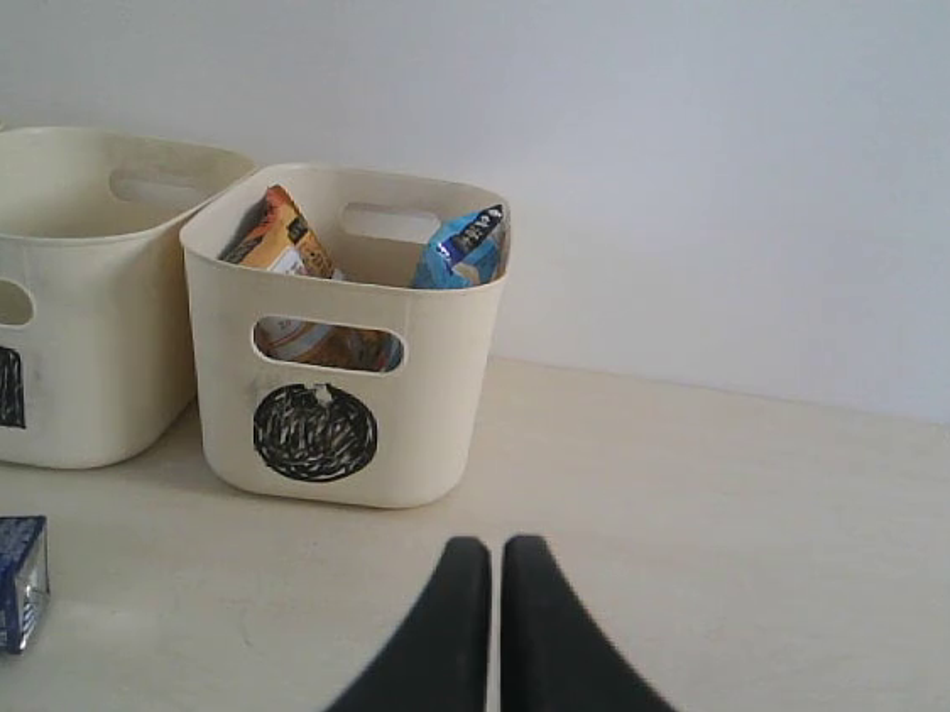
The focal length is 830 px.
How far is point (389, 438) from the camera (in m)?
0.458
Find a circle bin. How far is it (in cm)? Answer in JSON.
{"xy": [387, 435], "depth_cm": 45.7}
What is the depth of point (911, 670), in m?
0.425
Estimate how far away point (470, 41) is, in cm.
59.6
